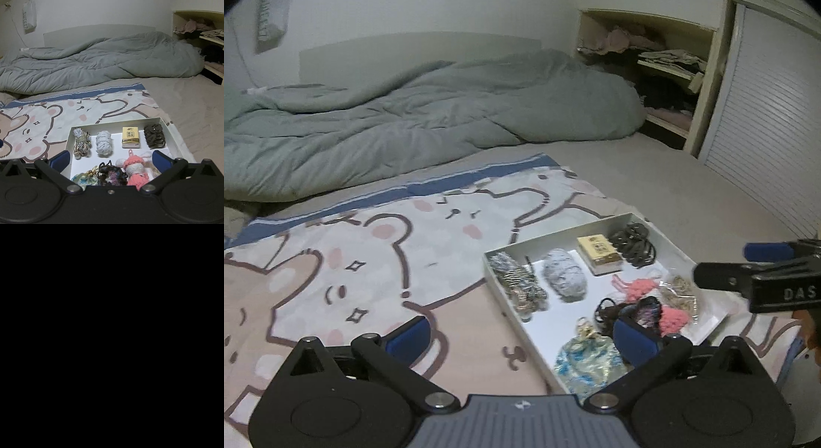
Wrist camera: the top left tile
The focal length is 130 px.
> what depth is the crumpled grey duvet at pixel (x=92, y=65) at
Reply in plain English.
In camera coordinates, the crumpled grey duvet at pixel (x=92, y=65) has a depth of 82.7 centimeters.
> Looking at this photo, what's the depth of the pink crochet doll at pixel (x=135, y=168)? Reply in plain English.
The distance between the lens and the pink crochet doll at pixel (x=135, y=168) is 28.0 centimeters.
> I need the actual distance from the crumpled grey duvet at pixel (x=92, y=65) to the yellow tissue pack at pixel (x=130, y=137), not the on-screen one. Reply in plain English.
The actual distance between the crumpled grey duvet at pixel (x=92, y=65) and the yellow tissue pack at pixel (x=130, y=137) is close to 61.7 centimeters.
> how far away is the yellow tissue pack at pixel (x=130, y=137) from the camera in this shot
Reply in plain English.
The distance from the camera to the yellow tissue pack at pixel (x=130, y=137) comes out to 39.2 centimeters.
> What's the camera depth reading for the grey knit roll at pixel (x=104, y=144)? Reply in plain English.
The range from the camera to the grey knit roll at pixel (x=104, y=144) is 36.3 centimeters.
> Who's farther from the camera here, pixel (x=31, y=81) or pixel (x=127, y=103)? Reply in plain English.
Of the two, pixel (x=31, y=81) and pixel (x=127, y=103), the farther is pixel (x=31, y=81).
> From the camera, how far is pixel (x=217, y=133)? Reply in plain English.
Seen from the camera, pixel (x=217, y=133) lies at a depth of 41.4 centimeters.
> Checking: how far is the pink crochet doll at pixel (x=135, y=168) from pixel (x=127, y=103)? Reply in plain English.
The Euclidean distance from the pink crochet doll at pixel (x=135, y=168) to pixel (x=127, y=103) measures 35.6 centimeters.
